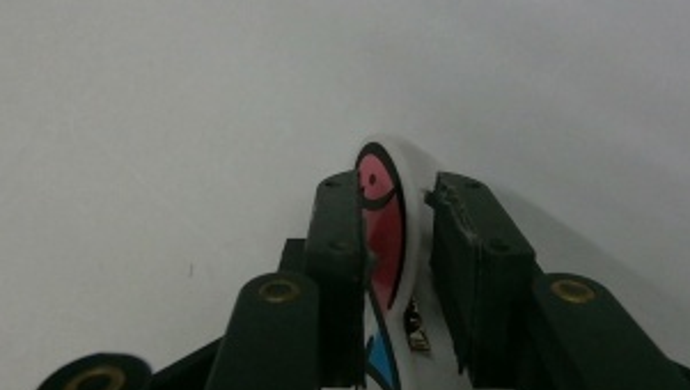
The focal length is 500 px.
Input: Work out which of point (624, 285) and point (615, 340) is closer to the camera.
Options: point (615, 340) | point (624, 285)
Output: point (615, 340)
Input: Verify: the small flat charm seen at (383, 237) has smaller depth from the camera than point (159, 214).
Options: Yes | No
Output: Yes
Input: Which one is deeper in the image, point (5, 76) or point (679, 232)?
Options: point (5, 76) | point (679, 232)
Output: point (5, 76)
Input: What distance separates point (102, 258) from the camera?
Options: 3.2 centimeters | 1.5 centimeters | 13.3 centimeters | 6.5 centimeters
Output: 13.3 centimeters
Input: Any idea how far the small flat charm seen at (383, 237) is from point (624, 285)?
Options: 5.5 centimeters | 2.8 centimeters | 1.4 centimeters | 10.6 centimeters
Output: 5.5 centimeters
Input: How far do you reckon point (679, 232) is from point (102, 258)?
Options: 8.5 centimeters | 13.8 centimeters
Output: 13.8 centimeters
